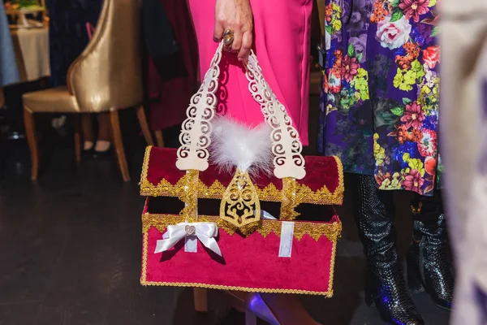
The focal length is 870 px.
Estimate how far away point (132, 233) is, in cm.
245.4
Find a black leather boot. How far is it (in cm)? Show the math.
Location: (430, 252)
Edges: (425, 197), (436, 304)
Size in pixels = √((436 − 425)² + (304 − 197)²) = 108 px
Physical size ≈ 24.3 cm
Distance from the camera = focal length × physical size / size in pixels = 870 × 24.3 / 108 = 195.8 cm
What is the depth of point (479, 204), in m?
0.946
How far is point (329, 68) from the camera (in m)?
1.807
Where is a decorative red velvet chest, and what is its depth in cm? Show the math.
Location: (238, 246)
Edges: (142, 223), (338, 236)
Size in pixels = √((338 − 142)² + (236 − 223)²) = 196 px
Physical size ≈ 34.9 cm
Distance from the camera = focal length × physical size / size in pixels = 870 × 34.9 / 196 = 154.9 cm
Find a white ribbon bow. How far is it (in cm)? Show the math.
Location: (190, 231)
Edges: (157, 240), (217, 233)
Size in pixels = √((217 − 157)² + (240 − 233)²) = 60 px
Physical size ≈ 10.5 cm
Distance from the camera = focal length × physical size / size in pixels = 870 × 10.5 / 60 = 152.2 cm
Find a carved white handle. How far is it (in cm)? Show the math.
Location: (269, 110)
Edges: (187, 110), (299, 140)
Size in pixels = √((299 − 187)² + (140 − 110)²) = 116 px
Physical size ≈ 20.5 cm
Distance from the camera = focal length × physical size / size in pixels = 870 × 20.5 / 116 = 153.8 cm
